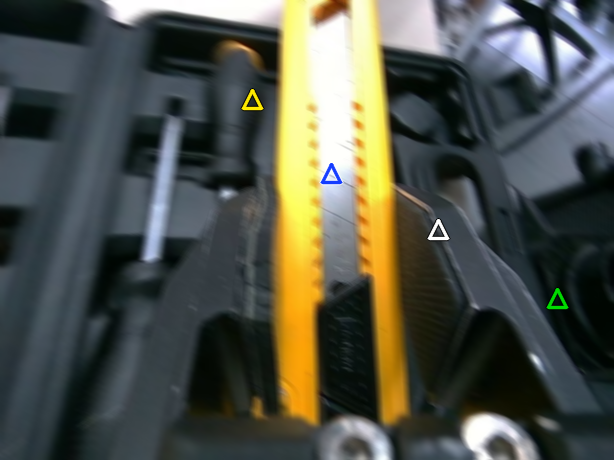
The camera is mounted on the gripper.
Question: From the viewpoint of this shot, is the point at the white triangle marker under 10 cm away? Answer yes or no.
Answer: yes

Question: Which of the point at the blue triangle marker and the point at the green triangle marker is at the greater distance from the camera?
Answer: point at the green triangle marker

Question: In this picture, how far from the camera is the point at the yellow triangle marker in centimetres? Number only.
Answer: 17.6

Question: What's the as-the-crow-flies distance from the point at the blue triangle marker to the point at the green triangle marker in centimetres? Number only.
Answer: 13.1

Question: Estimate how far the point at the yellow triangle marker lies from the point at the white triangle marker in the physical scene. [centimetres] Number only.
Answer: 13.3

